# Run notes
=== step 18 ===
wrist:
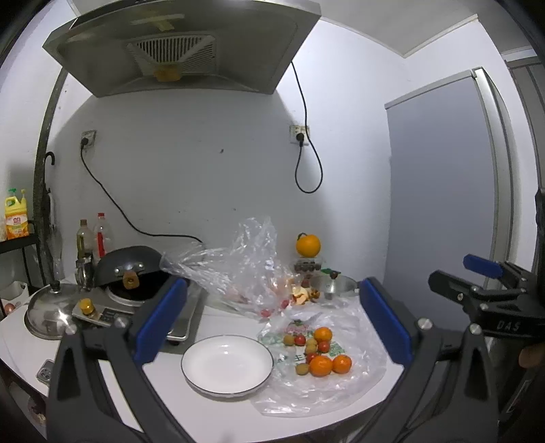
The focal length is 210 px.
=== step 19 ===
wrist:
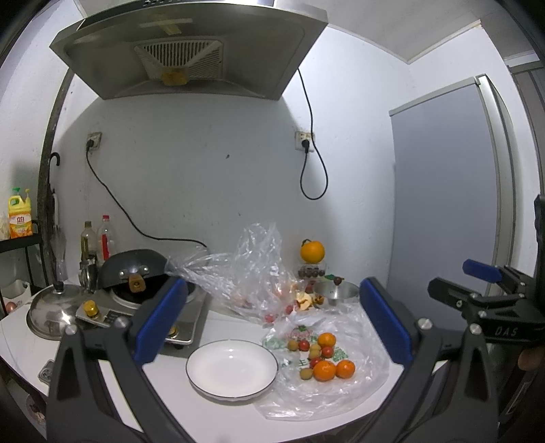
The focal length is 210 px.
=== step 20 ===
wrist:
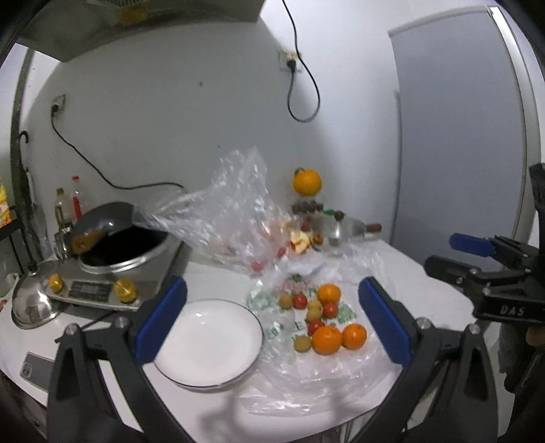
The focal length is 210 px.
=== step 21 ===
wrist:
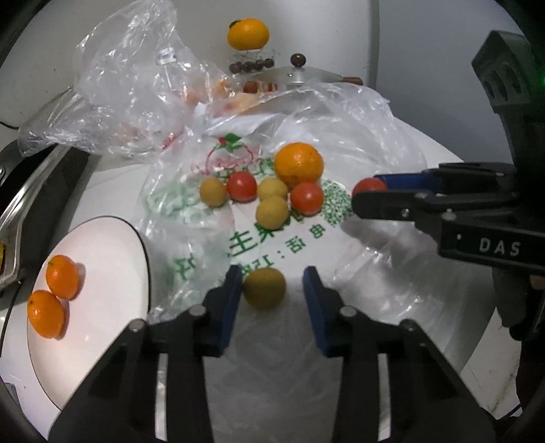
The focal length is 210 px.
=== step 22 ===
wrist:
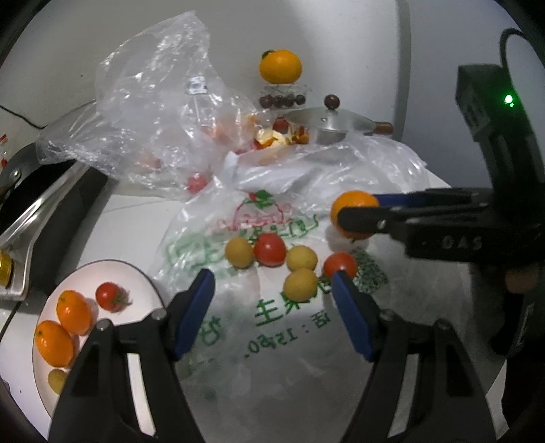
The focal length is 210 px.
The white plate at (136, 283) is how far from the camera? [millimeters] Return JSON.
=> {"estimate_mm": 137}
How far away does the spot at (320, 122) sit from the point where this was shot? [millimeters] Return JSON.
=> {"estimate_mm": 301}
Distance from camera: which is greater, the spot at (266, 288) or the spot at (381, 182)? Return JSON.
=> {"estimate": "spot at (381, 182)"}
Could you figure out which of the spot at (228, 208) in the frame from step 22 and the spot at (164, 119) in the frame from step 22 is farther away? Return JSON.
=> {"estimate": "spot at (164, 119) in the frame from step 22"}
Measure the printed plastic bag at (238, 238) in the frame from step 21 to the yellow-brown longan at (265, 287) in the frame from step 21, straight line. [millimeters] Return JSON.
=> {"estimate_mm": 63}
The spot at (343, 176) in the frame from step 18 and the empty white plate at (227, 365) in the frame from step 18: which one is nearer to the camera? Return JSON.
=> {"estimate": "empty white plate at (227, 365) in the frame from step 18"}
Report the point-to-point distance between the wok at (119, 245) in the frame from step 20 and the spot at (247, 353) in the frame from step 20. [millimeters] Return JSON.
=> {"estimate_mm": 370}
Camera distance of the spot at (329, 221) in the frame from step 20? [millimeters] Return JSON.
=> {"estimate_mm": 578}
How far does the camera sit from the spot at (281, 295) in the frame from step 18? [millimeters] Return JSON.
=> {"estimate_mm": 589}
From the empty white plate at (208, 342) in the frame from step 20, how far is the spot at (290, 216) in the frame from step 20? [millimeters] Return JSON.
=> {"estimate_mm": 455}
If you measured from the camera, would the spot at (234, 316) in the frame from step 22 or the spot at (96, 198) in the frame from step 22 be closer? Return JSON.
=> {"estimate": "spot at (234, 316) in the frame from step 22"}
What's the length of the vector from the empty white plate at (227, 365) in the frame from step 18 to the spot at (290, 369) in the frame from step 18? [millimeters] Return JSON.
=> {"estimate_mm": 126}
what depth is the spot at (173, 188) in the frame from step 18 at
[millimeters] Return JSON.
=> {"estimate_mm": 770}
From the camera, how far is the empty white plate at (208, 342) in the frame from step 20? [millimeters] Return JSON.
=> {"estimate_mm": 277}
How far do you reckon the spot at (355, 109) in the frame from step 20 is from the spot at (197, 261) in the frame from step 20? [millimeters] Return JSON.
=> {"estimate_mm": 837}
